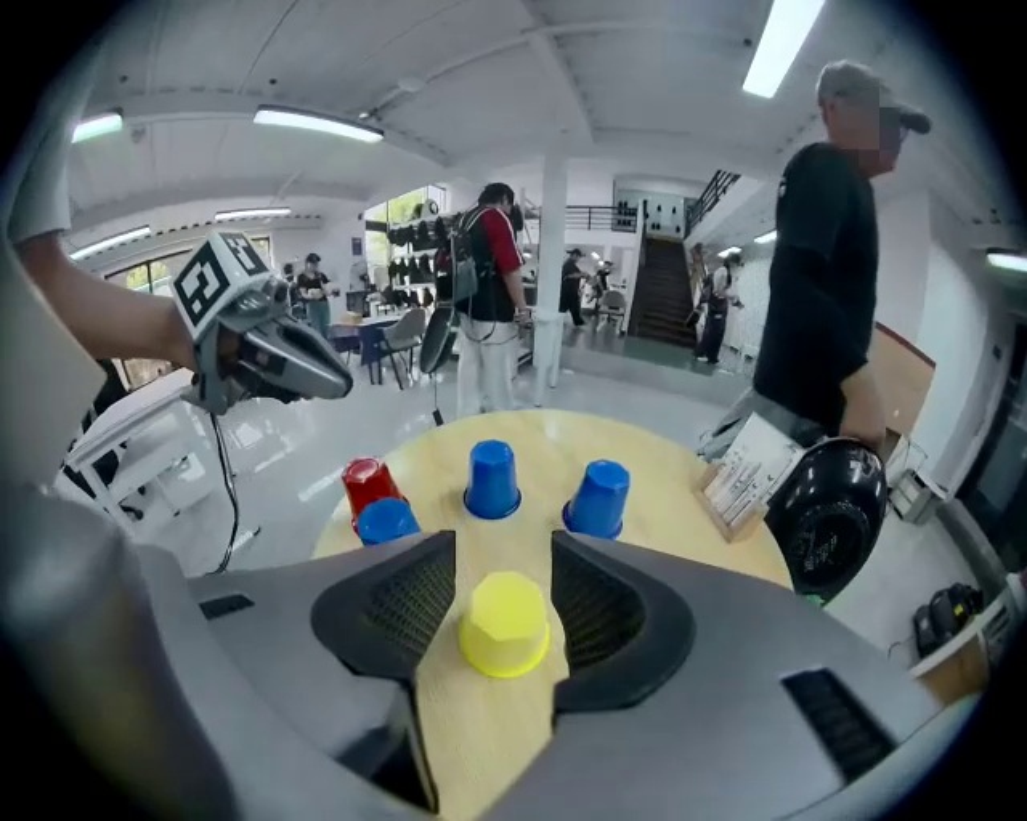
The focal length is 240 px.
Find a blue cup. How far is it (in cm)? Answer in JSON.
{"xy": [490, 497], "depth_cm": 26.9}
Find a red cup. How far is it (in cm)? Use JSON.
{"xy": [369, 483], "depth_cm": 22.8}
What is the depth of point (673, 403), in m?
2.315
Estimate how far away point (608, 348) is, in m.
3.033
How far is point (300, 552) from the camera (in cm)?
82.0
